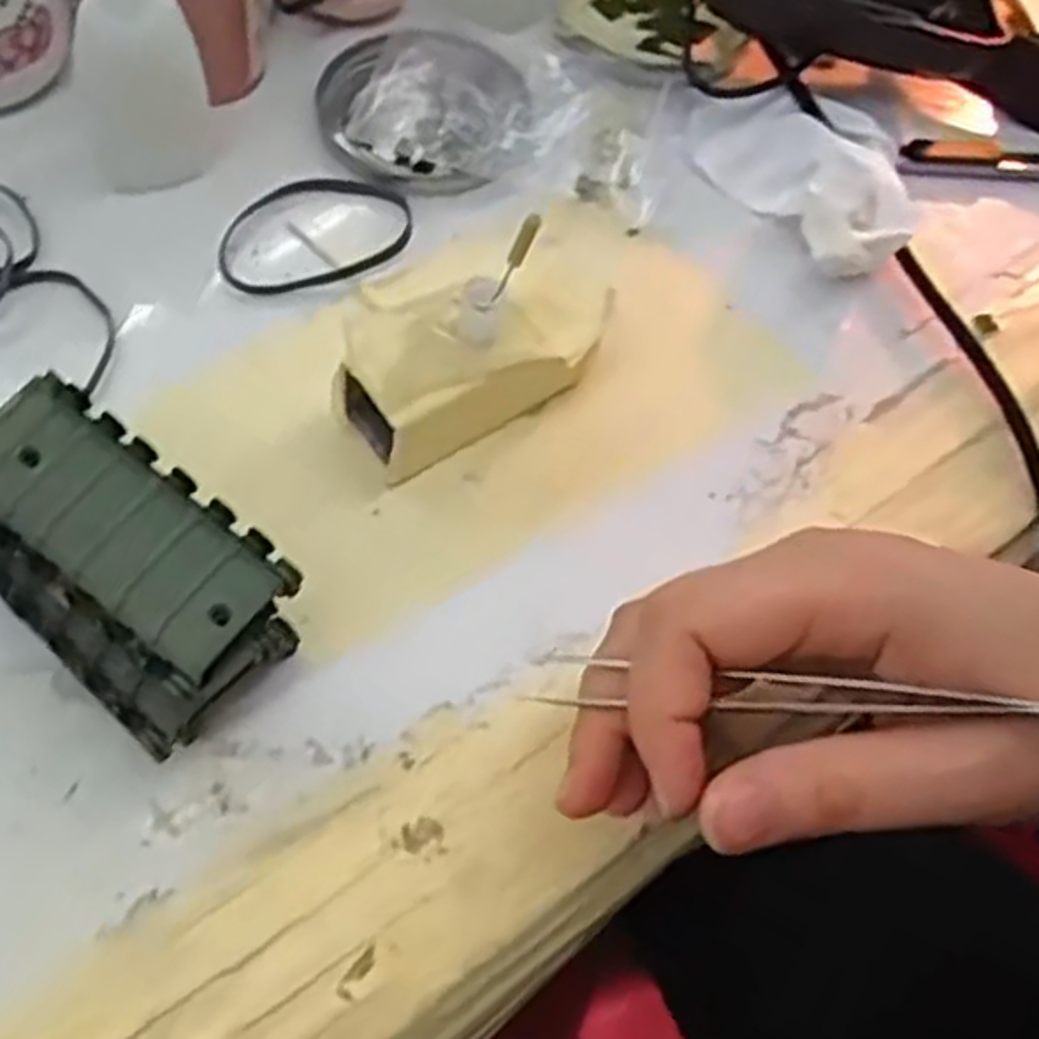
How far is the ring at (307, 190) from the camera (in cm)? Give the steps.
Endpoints: (216, 255), (412, 211)
Physical size ≈ 7.1 cm
Apparent size = √((412 − 216)² + (255 − 211)²) = 201 px
Focal length ≈ 1070 px
Depth = focal length × physical size ÷ apparent size = 1070 × 7.1 ÷ 201 = 37.8 cm
